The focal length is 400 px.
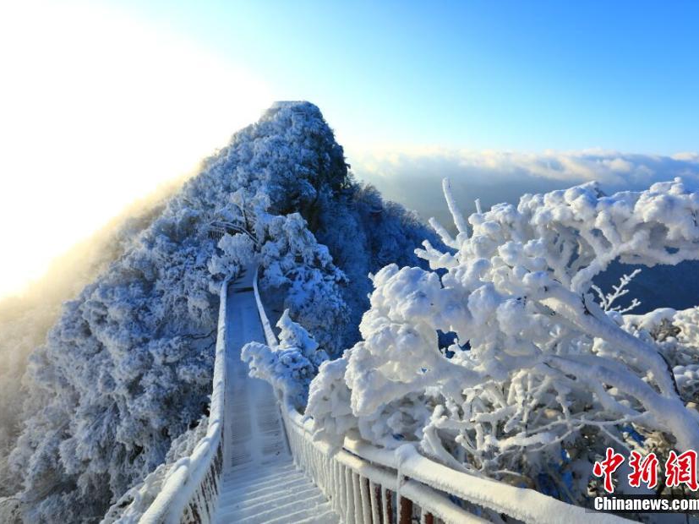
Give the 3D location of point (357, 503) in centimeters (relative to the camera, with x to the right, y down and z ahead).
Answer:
(6, 188, 315)

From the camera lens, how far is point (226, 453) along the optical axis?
725 cm

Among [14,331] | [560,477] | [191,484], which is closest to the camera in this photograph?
[560,477]

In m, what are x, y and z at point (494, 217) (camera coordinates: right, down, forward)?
(1.04, -0.32, 2.89)

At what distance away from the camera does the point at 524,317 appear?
1955 mm

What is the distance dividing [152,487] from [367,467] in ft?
8.24

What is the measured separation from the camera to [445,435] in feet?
10.0

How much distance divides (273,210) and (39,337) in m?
17.9

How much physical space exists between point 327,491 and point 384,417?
5.30 ft

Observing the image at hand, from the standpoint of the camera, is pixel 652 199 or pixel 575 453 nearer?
pixel 652 199

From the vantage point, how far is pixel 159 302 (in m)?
17.0

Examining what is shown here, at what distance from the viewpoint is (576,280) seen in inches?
98.0

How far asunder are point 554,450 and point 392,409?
46.4 inches

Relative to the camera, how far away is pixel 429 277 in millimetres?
2246

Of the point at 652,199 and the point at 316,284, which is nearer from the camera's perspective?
the point at 652,199

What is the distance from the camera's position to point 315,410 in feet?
10.7

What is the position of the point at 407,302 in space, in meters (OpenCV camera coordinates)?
(0.30, 0.21, 2.11)

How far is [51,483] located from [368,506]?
18816 millimetres

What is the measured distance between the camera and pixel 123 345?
15357 mm

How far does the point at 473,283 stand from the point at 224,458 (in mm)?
6514

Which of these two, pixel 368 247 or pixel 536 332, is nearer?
pixel 536 332

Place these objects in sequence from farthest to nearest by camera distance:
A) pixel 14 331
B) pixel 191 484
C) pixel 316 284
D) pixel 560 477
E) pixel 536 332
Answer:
1. pixel 14 331
2. pixel 316 284
3. pixel 191 484
4. pixel 560 477
5. pixel 536 332

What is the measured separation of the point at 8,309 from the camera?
28.6 metres
